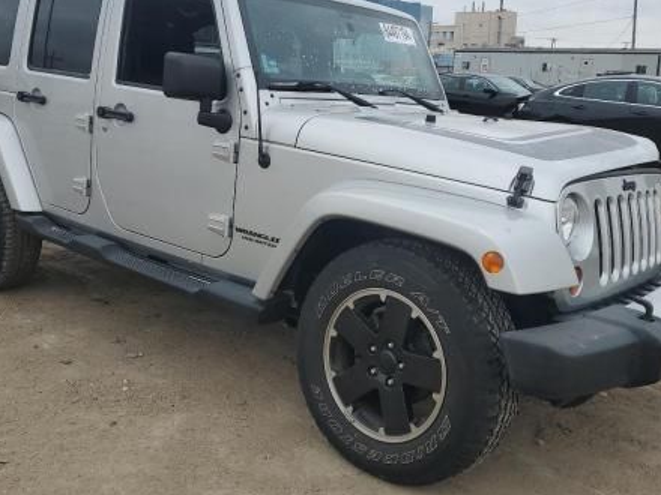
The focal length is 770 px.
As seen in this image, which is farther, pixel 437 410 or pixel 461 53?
pixel 461 53

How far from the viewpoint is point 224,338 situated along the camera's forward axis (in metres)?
4.41

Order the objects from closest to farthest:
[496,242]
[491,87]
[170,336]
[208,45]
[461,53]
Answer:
1. [496,242]
2. [208,45]
3. [170,336]
4. [491,87]
5. [461,53]

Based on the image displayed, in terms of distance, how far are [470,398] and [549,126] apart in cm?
161

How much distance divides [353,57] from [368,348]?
1.67 m

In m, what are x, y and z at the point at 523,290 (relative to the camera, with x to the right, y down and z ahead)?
(0.62, 0.14, 2.49)

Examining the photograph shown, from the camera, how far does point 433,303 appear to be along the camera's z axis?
269 centimetres

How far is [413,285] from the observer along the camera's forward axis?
273 cm

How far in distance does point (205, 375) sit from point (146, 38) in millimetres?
1728

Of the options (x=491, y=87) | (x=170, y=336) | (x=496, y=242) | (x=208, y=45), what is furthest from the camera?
(x=491, y=87)

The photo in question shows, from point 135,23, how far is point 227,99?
0.90 m

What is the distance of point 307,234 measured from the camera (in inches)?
120

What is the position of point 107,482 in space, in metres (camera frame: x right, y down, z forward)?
(-0.83, 0.88, 2.93)

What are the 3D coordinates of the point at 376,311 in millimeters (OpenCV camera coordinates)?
(174, 241, 2952)

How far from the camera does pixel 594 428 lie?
11.7 feet

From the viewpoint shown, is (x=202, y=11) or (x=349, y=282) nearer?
(x=349, y=282)

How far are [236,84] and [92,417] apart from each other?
1.59 metres

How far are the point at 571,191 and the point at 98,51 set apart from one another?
8.52 feet

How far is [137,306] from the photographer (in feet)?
15.9

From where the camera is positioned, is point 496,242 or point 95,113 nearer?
point 496,242

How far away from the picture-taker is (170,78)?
320cm

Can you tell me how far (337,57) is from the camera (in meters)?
3.82

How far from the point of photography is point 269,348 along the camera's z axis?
4.30 m
